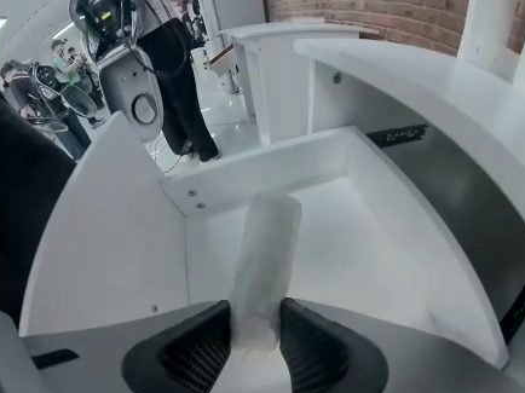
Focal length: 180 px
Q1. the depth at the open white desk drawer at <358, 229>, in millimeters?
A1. 232 mm

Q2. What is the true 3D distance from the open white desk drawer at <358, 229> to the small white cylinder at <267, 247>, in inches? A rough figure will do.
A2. 7 in

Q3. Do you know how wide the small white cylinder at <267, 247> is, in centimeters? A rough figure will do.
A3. 3 cm

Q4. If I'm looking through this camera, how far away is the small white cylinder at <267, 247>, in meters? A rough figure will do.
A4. 0.10 m

